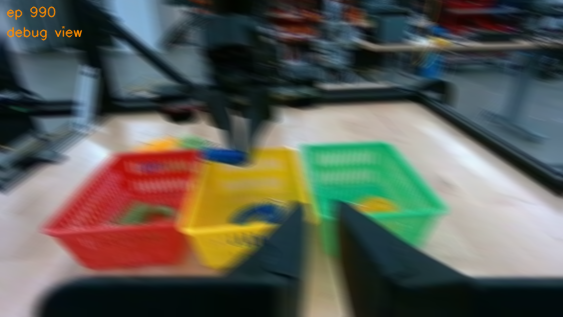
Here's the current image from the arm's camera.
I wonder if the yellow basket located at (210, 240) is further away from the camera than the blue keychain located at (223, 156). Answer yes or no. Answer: No.
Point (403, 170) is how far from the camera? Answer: 33.3 centimetres.
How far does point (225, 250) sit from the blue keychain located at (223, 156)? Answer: 9.1 centimetres.
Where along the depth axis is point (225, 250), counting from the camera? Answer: 26.6 centimetres.
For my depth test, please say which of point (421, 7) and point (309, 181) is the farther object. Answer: Point (421, 7).
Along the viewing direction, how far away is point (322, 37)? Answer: 211.1 centimetres.
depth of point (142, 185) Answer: 39.1 centimetres.
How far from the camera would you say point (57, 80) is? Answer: 342.2 centimetres.
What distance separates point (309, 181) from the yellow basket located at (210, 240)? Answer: 18.5 centimetres.
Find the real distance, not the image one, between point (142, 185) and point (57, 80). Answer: 388.1 centimetres.
